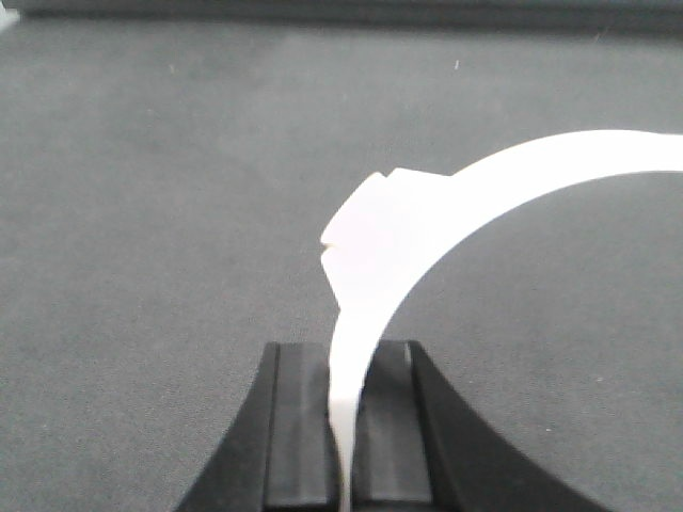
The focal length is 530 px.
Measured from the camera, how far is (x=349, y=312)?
0.10 m

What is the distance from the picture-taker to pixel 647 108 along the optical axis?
0.62 m

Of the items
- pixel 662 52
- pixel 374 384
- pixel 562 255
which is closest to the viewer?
pixel 374 384

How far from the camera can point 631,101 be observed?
2.074 ft

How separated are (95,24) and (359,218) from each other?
930mm

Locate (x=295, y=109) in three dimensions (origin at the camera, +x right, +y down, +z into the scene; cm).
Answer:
(-5.7, -16.1, 66.0)

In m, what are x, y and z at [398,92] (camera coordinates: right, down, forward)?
(0.073, -0.187, 0.676)

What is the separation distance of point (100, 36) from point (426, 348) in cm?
74.0

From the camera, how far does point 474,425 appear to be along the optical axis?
85 mm

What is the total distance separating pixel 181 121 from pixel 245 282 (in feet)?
0.95

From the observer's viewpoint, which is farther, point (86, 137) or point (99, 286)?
point (86, 137)

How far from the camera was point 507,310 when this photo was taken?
1.387 ft

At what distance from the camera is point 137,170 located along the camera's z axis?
1.916 ft

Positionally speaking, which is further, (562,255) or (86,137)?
(86,137)

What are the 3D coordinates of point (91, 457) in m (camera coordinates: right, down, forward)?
(-0.165, 0.145, 0.353)

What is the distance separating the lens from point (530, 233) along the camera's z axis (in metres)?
0.48

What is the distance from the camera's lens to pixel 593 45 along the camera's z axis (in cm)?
73.3

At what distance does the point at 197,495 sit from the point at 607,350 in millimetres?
390

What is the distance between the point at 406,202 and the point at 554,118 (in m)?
0.57

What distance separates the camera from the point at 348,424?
9.3 centimetres

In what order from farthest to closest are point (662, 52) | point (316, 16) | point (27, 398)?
point (316, 16) > point (662, 52) > point (27, 398)

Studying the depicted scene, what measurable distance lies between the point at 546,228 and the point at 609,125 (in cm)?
19.9

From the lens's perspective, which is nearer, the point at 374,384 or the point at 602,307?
the point at 374,384
